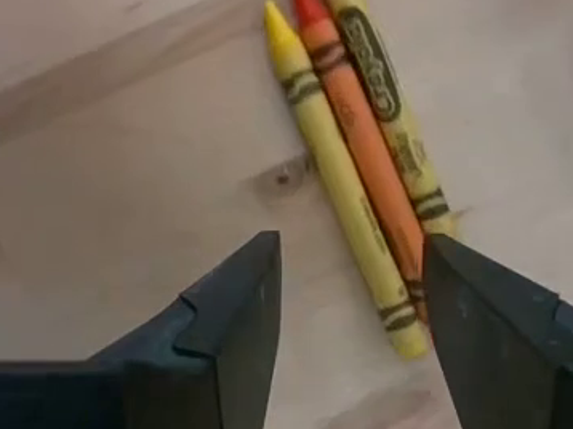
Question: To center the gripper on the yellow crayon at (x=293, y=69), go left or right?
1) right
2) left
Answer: 2

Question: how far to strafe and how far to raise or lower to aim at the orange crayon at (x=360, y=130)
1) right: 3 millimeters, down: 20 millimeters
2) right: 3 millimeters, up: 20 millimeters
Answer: 2

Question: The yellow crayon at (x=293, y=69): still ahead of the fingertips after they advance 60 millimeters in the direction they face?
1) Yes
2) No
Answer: 2

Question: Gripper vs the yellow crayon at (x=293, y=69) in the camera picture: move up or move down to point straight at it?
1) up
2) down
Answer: 1

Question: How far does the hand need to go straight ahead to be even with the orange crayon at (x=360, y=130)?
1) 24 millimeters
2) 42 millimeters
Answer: 1

